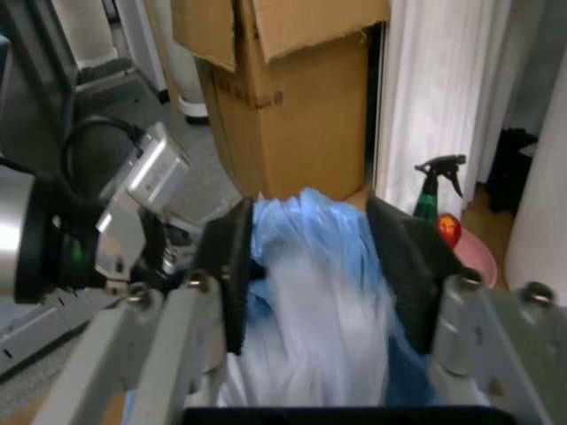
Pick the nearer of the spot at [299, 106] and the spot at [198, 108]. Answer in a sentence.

Looking at the spot at [299, 106] and the spot at [198, 108], what sits nearer the lens is the spot at [299, 106].

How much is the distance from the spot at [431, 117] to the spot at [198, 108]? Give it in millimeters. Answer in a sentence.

Measured point to point, the spot at [431, 117] and the spot at [198, 108] are 1083 millimeters apart.

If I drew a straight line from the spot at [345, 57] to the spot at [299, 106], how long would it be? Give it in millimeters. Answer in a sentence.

A string stretched from the spot at [345, 57] to the spot at [299, 106] would measure 157 millimeters.

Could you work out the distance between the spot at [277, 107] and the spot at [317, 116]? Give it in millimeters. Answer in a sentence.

Going straight from the spot at [277, 107] to the spot at [317, 116] covers 126 millimeters.

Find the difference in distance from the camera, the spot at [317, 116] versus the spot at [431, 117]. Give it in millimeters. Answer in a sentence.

Along the viewing axis, the spot at [317, 116] lies beyond the spot at [431, 117] by 108 millimeters.

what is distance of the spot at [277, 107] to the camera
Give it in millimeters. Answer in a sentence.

In camera coordinates, the spot at [277, 107] has a depth of 695 millimeters.

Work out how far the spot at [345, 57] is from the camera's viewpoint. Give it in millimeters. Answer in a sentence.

The spot at [345, 57] sits 740 millimeters from the camera.

